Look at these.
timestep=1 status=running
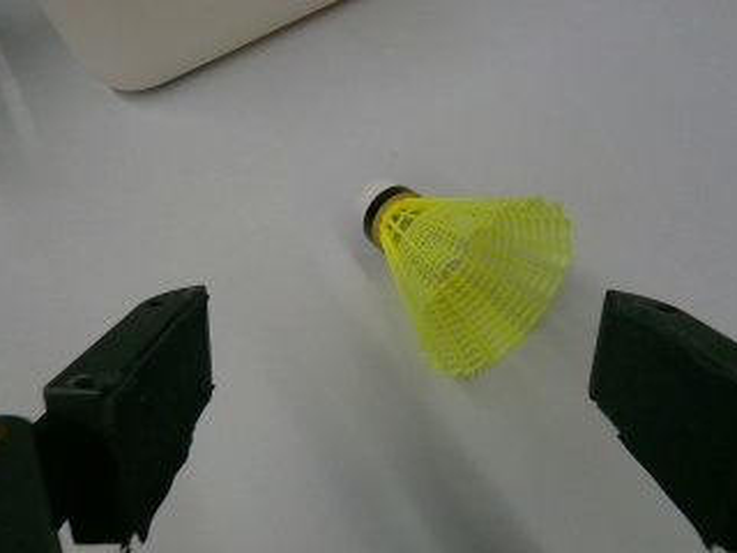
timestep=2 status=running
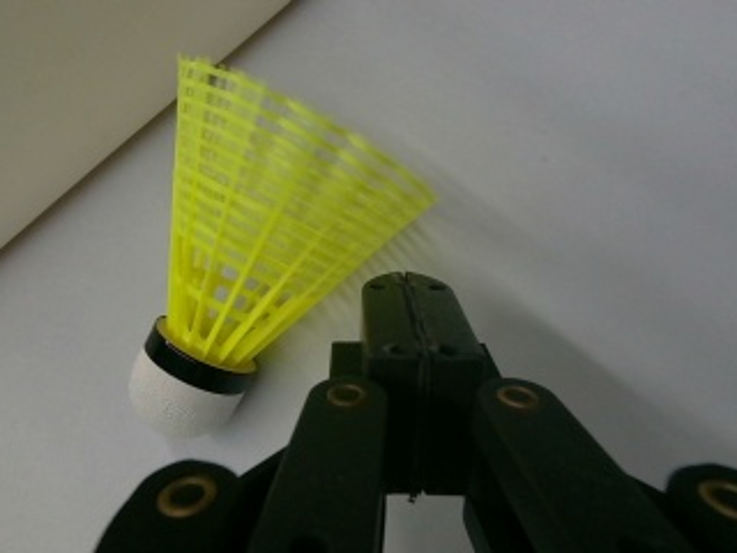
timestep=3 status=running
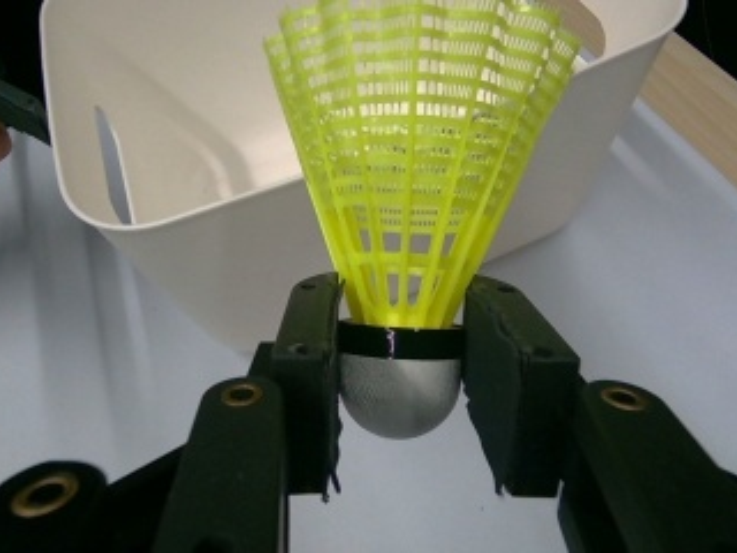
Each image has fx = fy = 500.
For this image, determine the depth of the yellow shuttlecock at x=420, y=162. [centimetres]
9 cm
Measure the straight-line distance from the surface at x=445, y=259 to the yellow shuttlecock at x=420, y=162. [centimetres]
2 cm
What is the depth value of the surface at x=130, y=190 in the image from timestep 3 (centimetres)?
26 cm
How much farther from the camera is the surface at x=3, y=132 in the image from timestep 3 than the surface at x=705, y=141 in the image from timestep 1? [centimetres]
5 cm
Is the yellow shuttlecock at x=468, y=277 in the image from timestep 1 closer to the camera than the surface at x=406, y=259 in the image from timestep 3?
No
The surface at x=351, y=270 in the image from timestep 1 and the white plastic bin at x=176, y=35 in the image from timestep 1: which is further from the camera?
The white plastic bin at x=176, y=35 in the image from timestep 1
